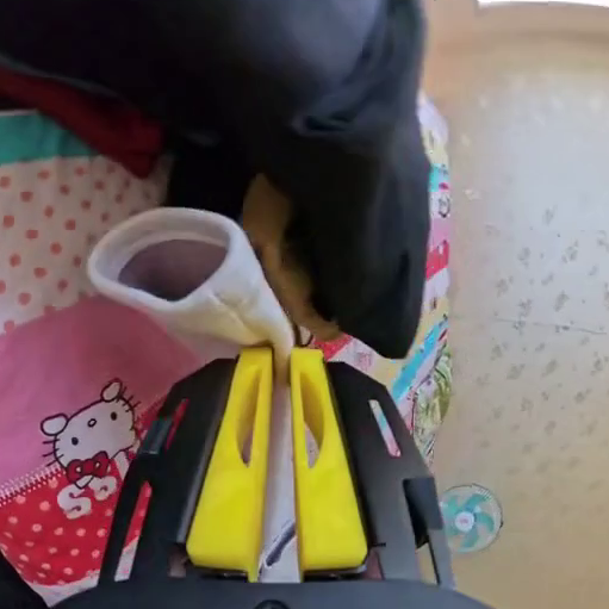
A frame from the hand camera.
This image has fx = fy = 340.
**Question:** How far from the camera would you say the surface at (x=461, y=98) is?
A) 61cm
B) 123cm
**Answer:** B

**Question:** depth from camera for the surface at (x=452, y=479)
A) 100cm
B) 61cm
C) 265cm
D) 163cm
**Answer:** D

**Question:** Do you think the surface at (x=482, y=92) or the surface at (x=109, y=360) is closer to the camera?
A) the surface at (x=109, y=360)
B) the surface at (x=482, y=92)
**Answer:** A

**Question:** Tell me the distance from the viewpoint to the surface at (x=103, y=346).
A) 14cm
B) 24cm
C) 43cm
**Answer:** B

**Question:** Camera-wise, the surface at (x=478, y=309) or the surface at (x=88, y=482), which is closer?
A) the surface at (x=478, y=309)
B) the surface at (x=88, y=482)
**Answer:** B

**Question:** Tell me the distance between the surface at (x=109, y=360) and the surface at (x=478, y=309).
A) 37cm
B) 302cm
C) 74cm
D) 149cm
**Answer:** D

